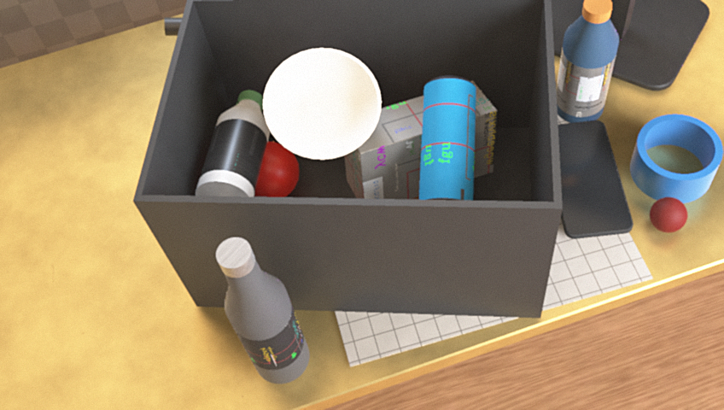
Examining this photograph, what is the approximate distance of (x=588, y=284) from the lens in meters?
0.906

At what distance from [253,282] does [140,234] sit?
1.064ft

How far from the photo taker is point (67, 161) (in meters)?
1.072

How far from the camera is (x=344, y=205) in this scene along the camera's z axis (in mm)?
730

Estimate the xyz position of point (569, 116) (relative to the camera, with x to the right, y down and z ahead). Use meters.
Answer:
(0.253, -0.108, 1.015)

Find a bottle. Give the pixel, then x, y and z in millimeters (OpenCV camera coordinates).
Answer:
(262,314), at (-90, 99, 756)

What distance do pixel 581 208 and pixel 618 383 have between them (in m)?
0.892

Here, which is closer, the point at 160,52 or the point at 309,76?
the point at 309,76

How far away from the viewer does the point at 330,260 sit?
0.819 metres

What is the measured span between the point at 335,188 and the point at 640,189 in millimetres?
356

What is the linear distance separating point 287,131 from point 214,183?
0.092 metres

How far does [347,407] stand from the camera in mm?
1743

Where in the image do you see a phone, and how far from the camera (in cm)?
[591, 183], 96.5 cm

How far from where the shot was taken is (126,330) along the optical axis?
0.933 m

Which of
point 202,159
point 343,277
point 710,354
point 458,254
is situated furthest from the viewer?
point 710,354

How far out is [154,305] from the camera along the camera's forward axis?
946 millimetres

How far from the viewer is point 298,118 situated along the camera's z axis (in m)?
0.858

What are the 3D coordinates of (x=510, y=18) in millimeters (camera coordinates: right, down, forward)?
(156, -195, 871)
